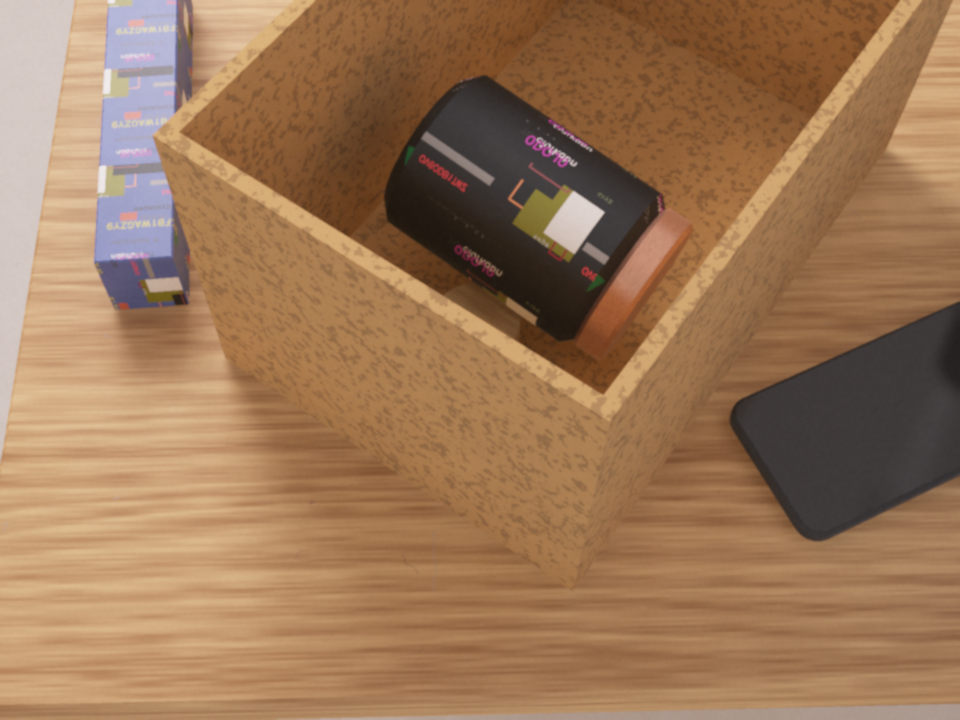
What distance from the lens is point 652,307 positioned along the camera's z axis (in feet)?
2.135

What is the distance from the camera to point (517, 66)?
723 millimetres

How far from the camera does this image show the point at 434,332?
467 mm

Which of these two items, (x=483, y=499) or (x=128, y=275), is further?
(x=128, y=275)

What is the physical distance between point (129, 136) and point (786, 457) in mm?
348

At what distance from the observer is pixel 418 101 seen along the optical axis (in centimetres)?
65.2

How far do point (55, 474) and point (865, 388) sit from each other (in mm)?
377

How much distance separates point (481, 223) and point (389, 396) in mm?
84

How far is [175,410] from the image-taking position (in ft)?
2.049

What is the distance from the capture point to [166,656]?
56.9cm

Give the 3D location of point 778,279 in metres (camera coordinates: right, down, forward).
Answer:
(0.137, -0.037, 0.612)

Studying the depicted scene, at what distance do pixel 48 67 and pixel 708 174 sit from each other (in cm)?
104.5

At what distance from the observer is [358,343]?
1.703 ft

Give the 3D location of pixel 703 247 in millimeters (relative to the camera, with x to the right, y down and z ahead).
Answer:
(112, -56, 668)

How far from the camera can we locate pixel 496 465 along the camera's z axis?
52.7cm

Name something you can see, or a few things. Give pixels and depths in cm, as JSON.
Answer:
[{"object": "jar", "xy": [533, 214], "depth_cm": 55.6}]

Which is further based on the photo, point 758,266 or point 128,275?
point 128,275

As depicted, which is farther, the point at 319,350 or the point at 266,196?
the point at 319,350
